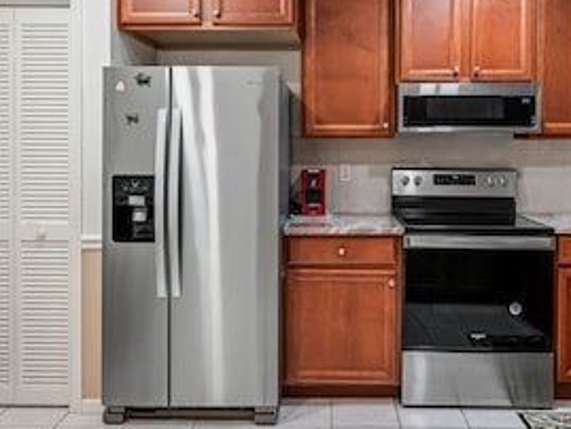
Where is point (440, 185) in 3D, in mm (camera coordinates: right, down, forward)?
(944, -184, 3621)

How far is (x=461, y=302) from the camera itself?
3264mm

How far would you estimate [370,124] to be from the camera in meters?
3.41

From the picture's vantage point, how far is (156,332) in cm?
304

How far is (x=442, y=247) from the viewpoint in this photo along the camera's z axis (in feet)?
10.2

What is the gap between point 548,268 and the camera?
312 cm

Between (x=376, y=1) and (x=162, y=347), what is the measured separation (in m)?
2.16

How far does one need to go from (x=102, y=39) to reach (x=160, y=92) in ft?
1.51

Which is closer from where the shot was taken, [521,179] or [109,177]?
[109,177]

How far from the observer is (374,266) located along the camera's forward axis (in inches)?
126

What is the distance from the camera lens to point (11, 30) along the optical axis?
122 inches

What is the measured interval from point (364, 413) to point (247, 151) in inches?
56.9

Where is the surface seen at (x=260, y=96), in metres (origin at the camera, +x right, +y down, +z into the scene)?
(-0.11, -0.57, 2.87)

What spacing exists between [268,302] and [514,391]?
135 cm

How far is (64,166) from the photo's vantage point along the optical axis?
3.15 meters

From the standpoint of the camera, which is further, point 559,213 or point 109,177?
point 559,213

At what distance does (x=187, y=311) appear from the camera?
3.01 meters

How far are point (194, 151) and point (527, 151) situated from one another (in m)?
2.08

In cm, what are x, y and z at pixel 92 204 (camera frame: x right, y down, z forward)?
(-96, -6, 313)

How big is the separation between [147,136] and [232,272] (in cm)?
76
